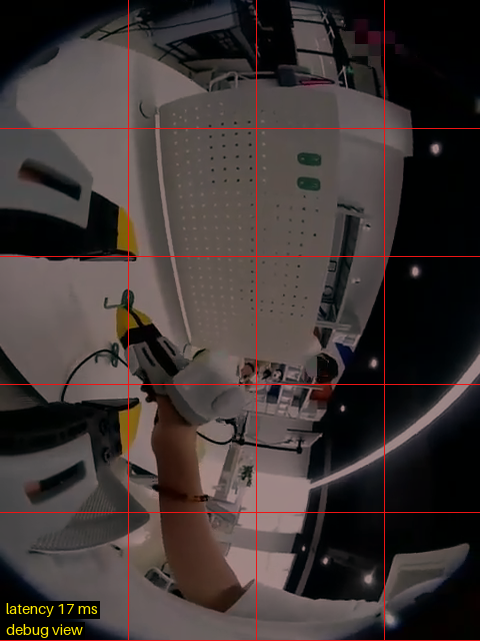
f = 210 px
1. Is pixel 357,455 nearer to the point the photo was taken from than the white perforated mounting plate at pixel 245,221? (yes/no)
no
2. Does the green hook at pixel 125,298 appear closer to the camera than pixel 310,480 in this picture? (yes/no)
yes
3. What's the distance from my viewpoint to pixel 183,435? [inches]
8.4
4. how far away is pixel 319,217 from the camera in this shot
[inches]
13.9
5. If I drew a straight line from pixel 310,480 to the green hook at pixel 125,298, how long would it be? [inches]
250.2
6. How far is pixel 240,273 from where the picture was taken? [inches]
18.9
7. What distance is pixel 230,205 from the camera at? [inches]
15.1
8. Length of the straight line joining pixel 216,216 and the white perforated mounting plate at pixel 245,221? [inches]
2.5
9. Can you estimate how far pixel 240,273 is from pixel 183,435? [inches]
14.7
